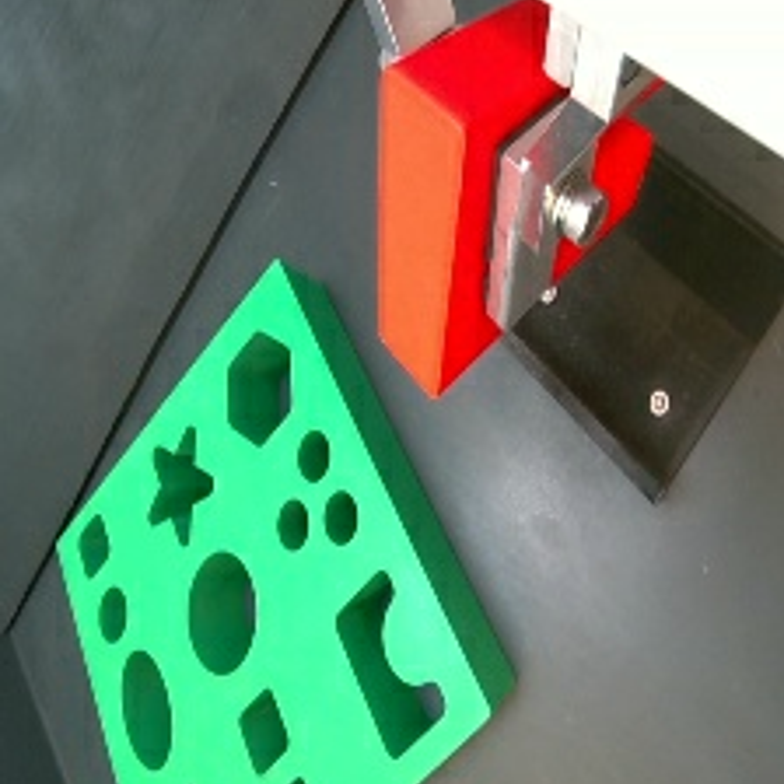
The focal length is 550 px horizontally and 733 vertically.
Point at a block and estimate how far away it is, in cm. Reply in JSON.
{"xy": [267, 600], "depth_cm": 31.1}
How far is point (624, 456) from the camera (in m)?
0.24
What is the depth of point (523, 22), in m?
0.13
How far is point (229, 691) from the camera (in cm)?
31.3
